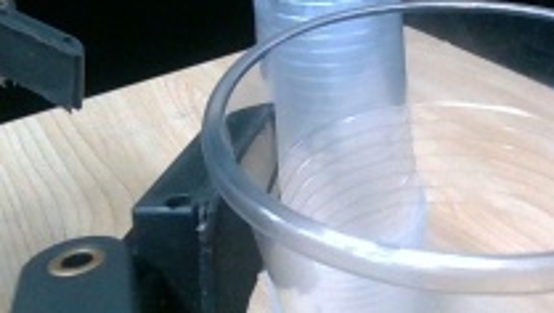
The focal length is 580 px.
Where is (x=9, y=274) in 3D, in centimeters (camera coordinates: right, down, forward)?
(-14.8, 6.6, 36.5)

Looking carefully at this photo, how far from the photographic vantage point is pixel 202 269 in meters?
0.073

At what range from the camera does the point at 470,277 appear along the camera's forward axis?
52 millimetres

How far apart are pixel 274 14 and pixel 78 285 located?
13.2 cm

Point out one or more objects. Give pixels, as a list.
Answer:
- cup (491, 189)

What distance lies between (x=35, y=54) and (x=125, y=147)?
252 millimetres

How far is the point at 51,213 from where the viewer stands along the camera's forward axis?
0.408 meters

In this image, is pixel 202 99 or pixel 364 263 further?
pixel 202 99

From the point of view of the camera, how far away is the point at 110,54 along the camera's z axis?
42.35 inches

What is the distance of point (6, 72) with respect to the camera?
234 mm

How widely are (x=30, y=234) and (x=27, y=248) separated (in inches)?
0.51

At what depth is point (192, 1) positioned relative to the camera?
3.693ft

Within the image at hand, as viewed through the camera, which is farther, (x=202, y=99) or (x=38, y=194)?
(x=202, y=99)

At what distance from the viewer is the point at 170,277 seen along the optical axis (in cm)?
7.3

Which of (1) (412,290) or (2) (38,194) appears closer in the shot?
(1) (412,290)

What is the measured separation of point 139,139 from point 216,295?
0.414m

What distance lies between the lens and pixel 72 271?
0.069 meters

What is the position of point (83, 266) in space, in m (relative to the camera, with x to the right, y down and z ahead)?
(-0.021, 0.012, 0.070)
